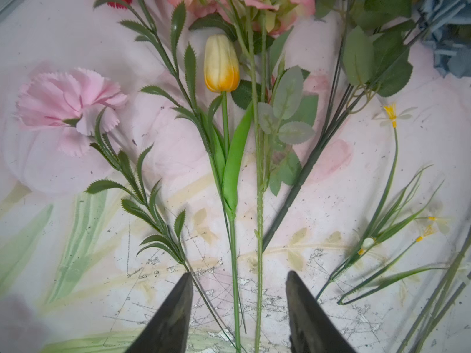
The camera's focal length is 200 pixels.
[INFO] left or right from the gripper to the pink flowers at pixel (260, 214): Right
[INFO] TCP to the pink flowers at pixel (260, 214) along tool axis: 0.099m
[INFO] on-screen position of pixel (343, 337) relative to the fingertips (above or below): Below
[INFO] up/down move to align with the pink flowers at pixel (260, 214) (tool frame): Down: 0.038m
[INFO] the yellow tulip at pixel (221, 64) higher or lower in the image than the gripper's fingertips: Higher
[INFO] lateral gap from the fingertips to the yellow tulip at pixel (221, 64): Left: 0.015m
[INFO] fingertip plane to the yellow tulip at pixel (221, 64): 0.123m
